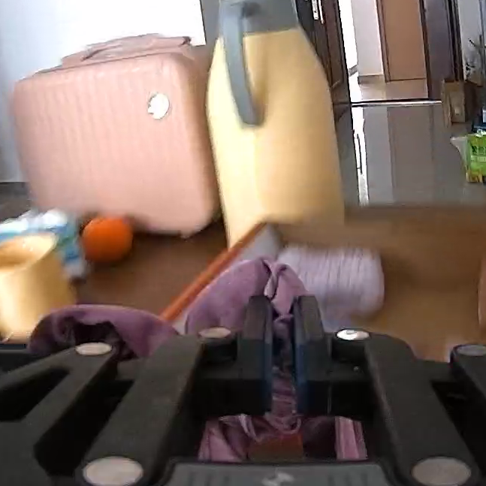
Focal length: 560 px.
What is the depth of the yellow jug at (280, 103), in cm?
61.0
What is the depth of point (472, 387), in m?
0.083
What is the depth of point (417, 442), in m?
0.066
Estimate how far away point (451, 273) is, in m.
0.496
